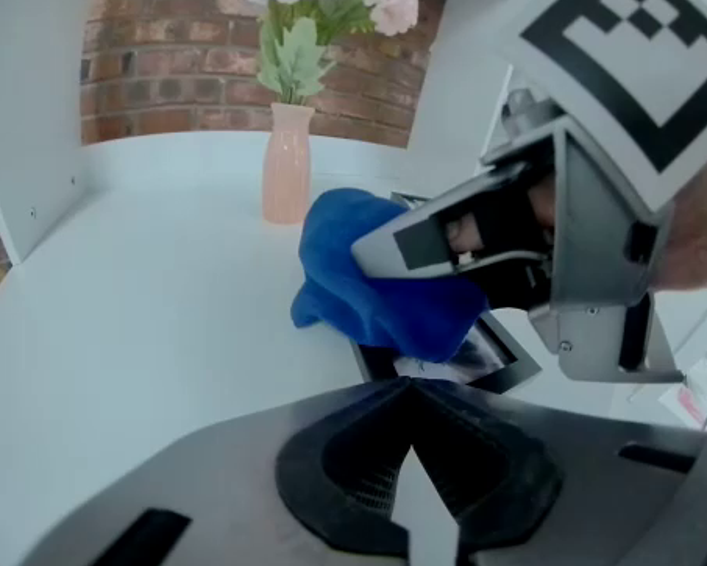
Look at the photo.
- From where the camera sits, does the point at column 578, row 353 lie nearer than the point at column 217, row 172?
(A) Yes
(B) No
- A
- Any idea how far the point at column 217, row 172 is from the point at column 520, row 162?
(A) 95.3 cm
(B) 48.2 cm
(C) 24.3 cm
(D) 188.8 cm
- B
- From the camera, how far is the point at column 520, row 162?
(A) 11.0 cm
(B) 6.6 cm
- B
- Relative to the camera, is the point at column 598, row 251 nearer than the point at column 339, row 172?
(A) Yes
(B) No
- A
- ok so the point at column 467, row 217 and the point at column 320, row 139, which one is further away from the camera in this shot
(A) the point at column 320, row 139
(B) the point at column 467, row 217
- A
